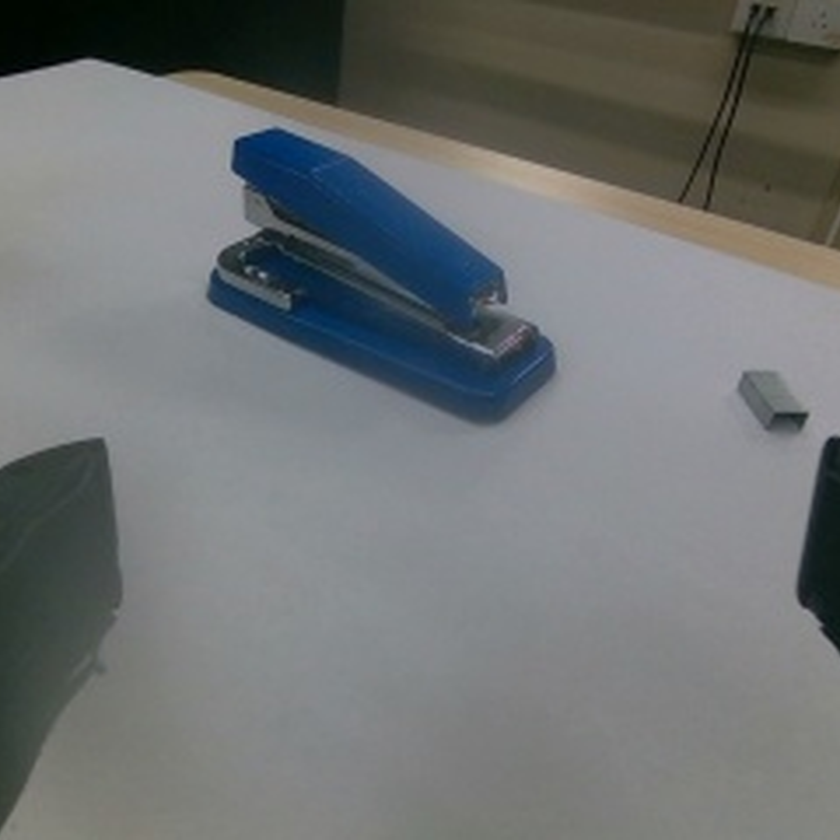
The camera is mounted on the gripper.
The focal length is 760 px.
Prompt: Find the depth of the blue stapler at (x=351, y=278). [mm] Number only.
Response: 270

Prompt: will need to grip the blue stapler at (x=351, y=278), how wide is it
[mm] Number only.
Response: 58

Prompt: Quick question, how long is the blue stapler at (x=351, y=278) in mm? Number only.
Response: 127

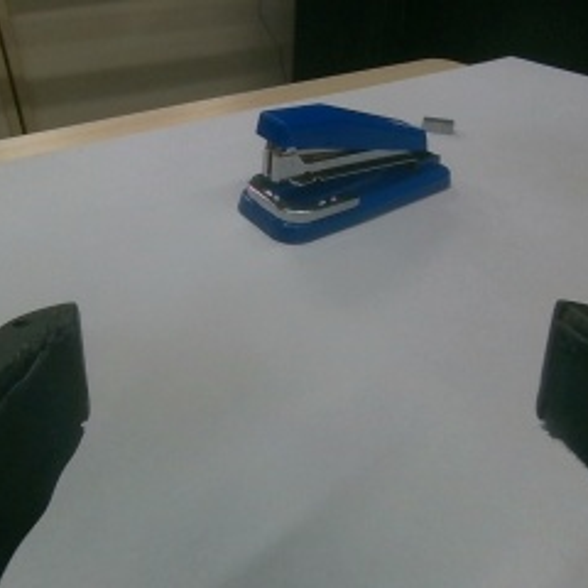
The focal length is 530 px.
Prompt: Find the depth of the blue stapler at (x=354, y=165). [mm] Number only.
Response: 302

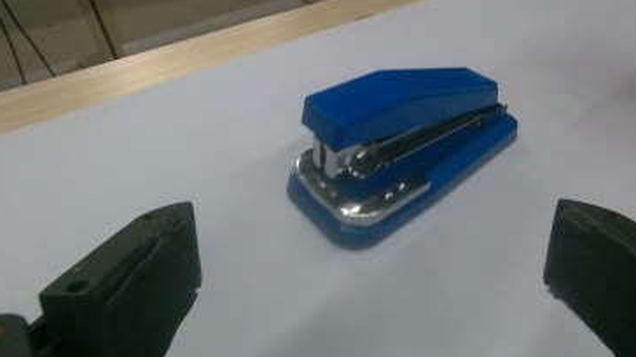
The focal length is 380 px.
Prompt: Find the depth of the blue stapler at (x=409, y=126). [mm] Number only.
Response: 165

